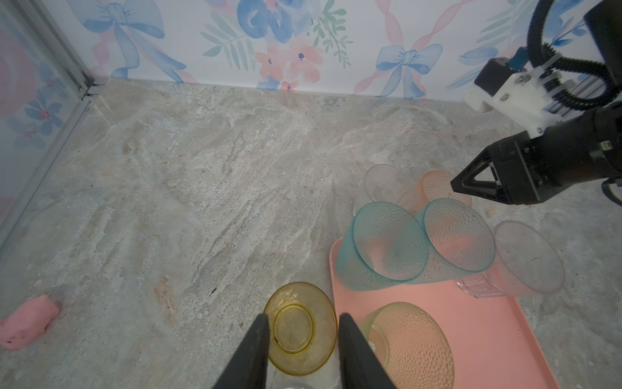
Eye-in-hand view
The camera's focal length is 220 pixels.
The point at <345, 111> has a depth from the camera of 486 millimetres.
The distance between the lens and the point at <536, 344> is 289 millimetres.
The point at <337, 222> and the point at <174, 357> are 262 millimetres apart.
